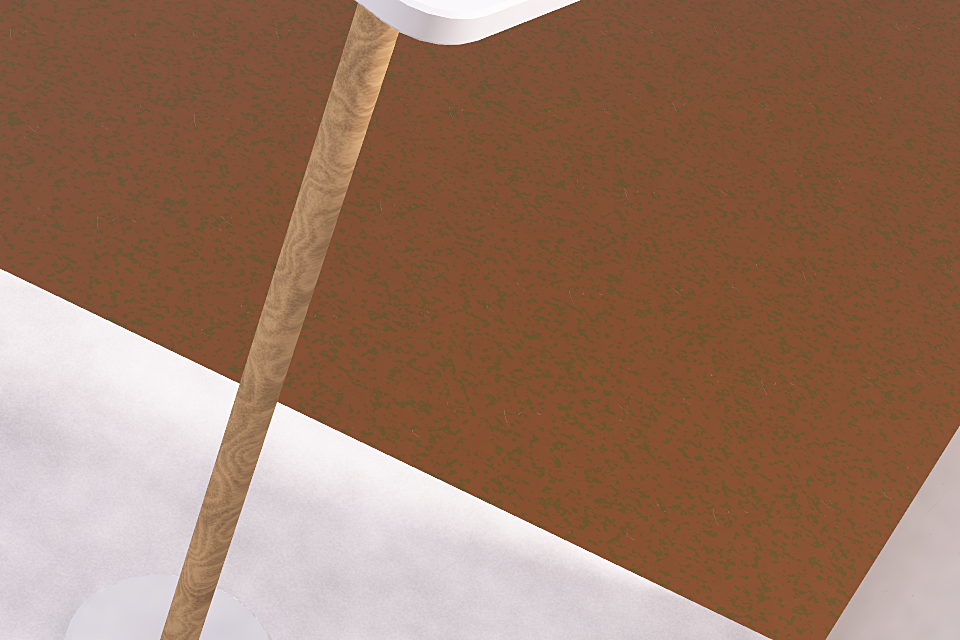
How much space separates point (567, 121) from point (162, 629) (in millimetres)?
1875

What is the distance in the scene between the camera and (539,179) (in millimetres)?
2344

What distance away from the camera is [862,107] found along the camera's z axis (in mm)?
2692

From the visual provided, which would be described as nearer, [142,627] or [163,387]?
[142,627]

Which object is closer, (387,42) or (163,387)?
(387,42)

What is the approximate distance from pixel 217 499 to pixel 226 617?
0.256 feet

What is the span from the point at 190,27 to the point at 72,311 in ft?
5.52

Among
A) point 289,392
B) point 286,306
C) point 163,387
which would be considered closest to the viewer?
point 286,306

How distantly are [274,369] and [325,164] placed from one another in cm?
6.8

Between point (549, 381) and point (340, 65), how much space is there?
63.47 inches

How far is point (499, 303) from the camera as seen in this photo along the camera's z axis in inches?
84.70

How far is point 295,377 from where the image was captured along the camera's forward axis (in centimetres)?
197.1

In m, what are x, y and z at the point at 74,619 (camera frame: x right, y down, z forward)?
(-0.121, 0.090, 0.613)

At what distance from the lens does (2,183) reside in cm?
205.5

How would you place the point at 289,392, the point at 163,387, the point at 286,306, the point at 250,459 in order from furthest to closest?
the point at 289,392 > the point at 163,387 > the point at 250,459 > the point at 286,306

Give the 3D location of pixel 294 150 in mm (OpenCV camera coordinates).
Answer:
(-203, -186, 2244)

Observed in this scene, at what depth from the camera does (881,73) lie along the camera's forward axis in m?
2.78

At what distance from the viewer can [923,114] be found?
272.7cm

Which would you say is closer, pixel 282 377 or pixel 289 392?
pixel 282 377

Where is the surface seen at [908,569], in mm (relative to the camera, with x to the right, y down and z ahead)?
(130, 75, 619)

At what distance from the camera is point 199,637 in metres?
0.61

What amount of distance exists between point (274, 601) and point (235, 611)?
0.02 m

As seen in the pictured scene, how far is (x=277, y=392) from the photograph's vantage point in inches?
21.28
